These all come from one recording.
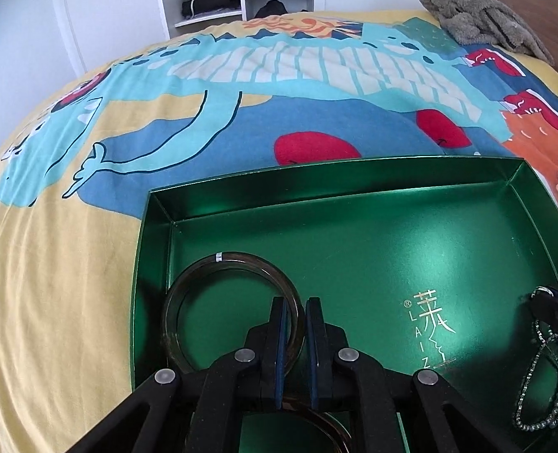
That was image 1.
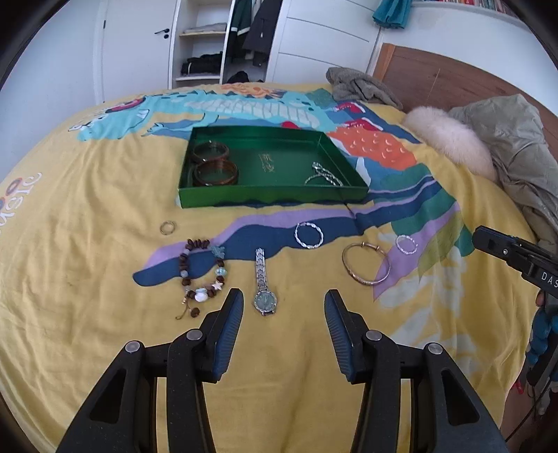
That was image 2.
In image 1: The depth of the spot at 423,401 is 49 mm.
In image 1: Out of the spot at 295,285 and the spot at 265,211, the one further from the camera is the spot at 265,211.
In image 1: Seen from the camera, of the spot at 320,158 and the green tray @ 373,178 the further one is the spot at 320,158.
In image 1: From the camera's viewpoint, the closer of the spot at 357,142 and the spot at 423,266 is the spot at 423,266.
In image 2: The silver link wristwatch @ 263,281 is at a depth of 230 mm.
